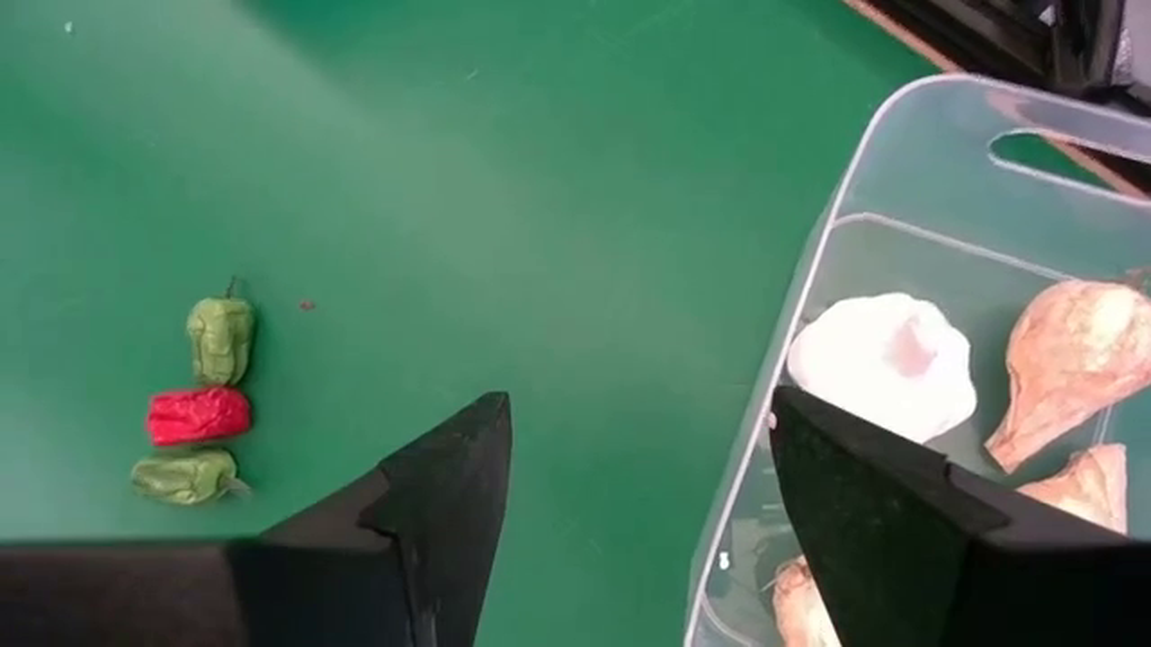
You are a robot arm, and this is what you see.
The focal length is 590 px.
1. From this view, does the tiny red pepper @ (202, 414) appear narrower than 4cm?
yes
2. which way must the tiny red pepper @ (202, 414) travel sideways to end up centred in the photo?
right
3. To place the green pepper @ (222, 320) at the horizontal centre of the image, should we move it left or right?
right
